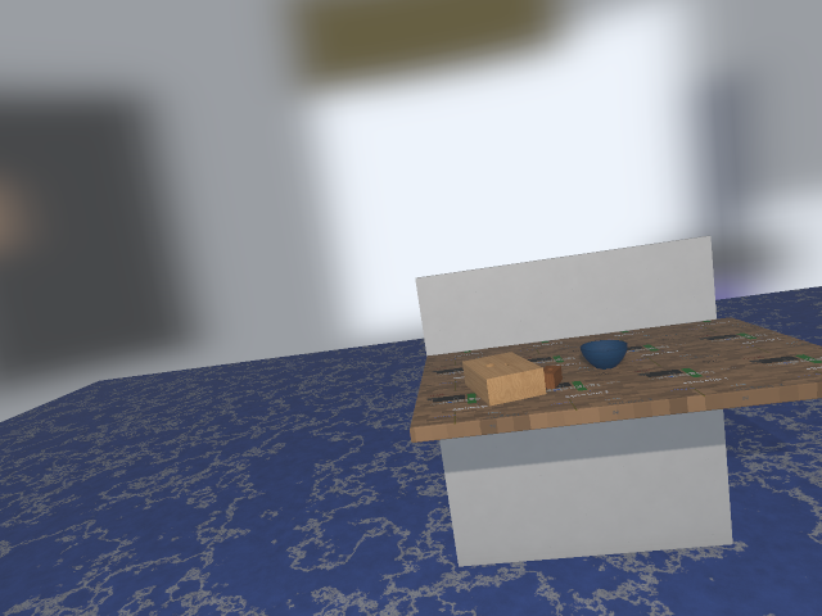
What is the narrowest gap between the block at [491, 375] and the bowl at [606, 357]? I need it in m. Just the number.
0.139
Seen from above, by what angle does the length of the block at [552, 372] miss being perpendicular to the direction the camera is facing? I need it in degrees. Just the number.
60
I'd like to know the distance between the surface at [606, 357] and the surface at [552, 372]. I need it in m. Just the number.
0.138
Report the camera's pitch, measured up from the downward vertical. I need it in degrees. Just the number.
82
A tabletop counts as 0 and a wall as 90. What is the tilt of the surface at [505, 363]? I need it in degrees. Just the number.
0
